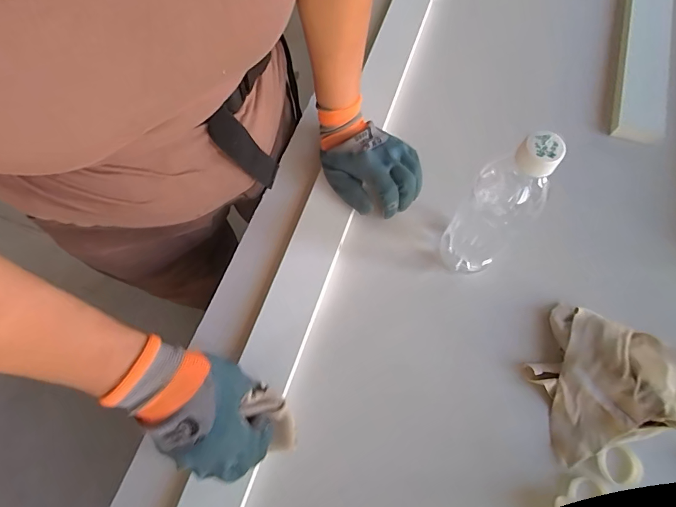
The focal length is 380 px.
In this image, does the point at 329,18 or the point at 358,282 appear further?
the point at 358,282

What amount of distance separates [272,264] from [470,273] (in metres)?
0.248

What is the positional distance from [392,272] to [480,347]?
13.9 cm

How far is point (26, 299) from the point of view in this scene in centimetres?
29.3

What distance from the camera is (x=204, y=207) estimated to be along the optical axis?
1.442 feet

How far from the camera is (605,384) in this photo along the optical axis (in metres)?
0.398

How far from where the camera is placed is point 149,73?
20.5 cm

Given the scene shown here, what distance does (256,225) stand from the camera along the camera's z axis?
1.689ft

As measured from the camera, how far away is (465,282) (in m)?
0.472

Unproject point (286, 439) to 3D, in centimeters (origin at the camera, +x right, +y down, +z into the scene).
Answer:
(-5.2, 18.9, 38.9)

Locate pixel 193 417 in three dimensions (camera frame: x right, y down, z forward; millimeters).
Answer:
(-120, 138, 323)

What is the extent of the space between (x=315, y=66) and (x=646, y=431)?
522mm

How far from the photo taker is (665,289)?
48.8 centimetres

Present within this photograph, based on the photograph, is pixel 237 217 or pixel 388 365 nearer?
pixel 388 365

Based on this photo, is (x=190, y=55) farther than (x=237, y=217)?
No

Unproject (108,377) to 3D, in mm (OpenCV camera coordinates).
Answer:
(-182, 98, 308)

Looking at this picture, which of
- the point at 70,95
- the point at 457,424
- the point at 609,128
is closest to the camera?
the point at 70,95

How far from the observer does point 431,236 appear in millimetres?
504

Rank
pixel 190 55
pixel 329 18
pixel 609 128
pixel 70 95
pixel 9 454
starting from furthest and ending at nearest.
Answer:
pixel 9 454
pixel 609 128
pixel 329 18
pixel 190 55
pixel 70 95

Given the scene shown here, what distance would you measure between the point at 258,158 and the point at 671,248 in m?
0.541

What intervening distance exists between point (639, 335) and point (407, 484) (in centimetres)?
31.1

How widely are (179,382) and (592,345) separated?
421 mm

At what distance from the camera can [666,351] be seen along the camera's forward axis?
40.9 cm
